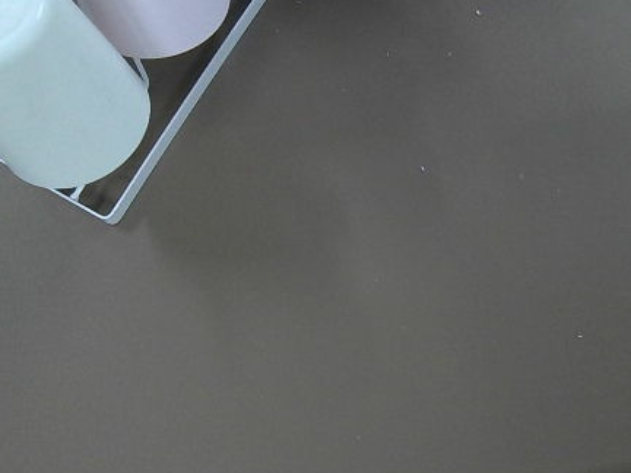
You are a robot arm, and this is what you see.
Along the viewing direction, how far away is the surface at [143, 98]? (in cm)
32.6 cm
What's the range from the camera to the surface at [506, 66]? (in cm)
42.2 cm
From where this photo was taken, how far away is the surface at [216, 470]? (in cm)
37.4 cm
